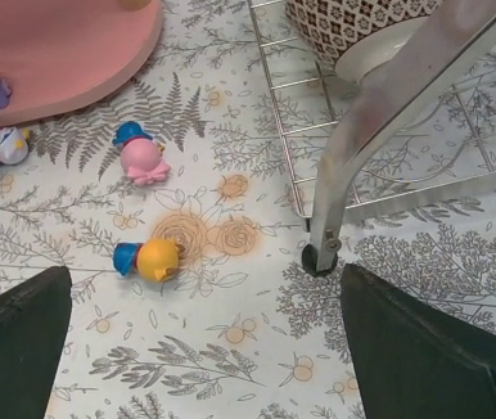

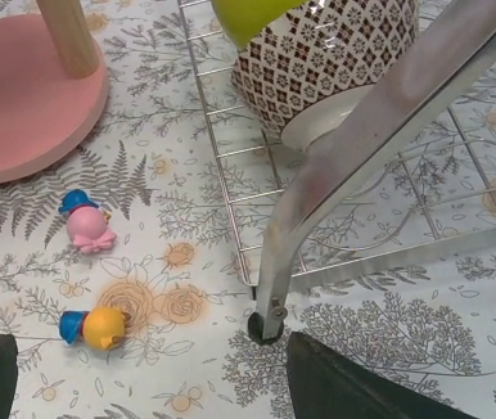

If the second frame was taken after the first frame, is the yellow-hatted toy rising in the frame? No.
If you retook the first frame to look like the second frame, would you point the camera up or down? Up.
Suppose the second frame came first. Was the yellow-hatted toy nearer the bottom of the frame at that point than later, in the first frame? Yes.
